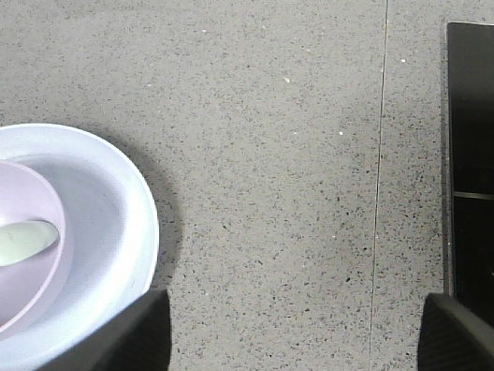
What about the bowl at x=32, y=283, within 10 cm of the jaw tips?
Options: No | Yes
Answer: No
How much lateral travel brings the tool tip in line with the spoon at x=28, y=238?
Options: right by 19.6 cm | left by 19.6 cm
Answer: left by 19.6 cm
how far forward along the gripper's axis is the spoon at x=28, y=238 relative to the finger tips
Options: 5.2 cm | 21.1 cm | 2.6 cm | 10.5 cm
Answer: 21.1 cm
